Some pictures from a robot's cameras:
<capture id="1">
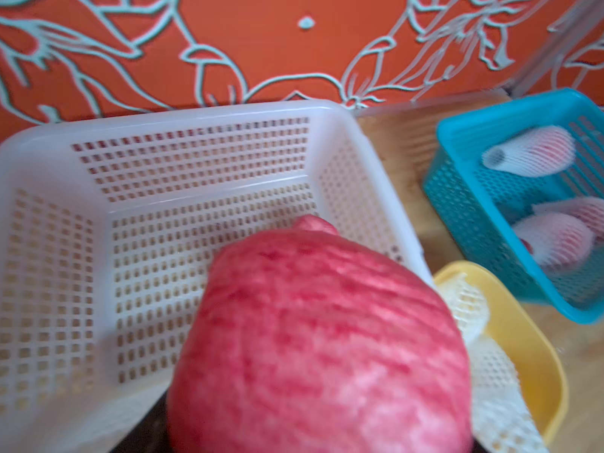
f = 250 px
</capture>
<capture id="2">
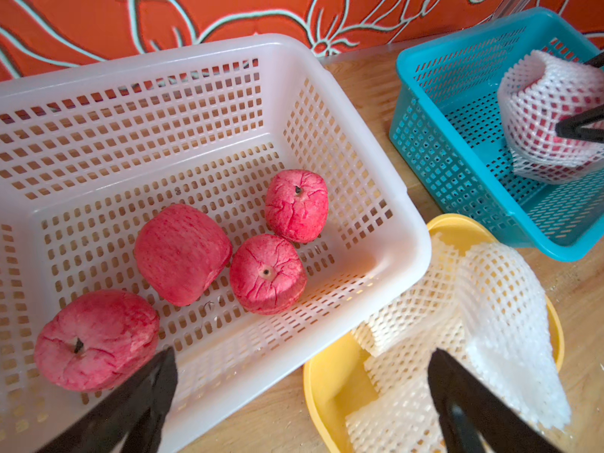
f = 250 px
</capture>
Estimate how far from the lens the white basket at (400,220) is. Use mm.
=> 217
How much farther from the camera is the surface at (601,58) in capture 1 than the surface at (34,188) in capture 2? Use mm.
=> 247
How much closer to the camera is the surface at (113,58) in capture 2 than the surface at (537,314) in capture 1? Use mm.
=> 65
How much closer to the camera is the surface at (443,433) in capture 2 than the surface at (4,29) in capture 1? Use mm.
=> 146
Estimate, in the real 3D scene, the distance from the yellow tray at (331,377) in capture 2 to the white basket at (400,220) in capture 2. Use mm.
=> 157
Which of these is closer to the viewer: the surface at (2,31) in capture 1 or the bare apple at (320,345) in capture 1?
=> bare apple at (320,345) in capture 1
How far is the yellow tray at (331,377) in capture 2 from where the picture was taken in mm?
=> 252
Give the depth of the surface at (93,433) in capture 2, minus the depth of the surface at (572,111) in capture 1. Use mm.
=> -376
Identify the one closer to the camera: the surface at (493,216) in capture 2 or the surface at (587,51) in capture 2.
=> surface at (493,216) in capture 2
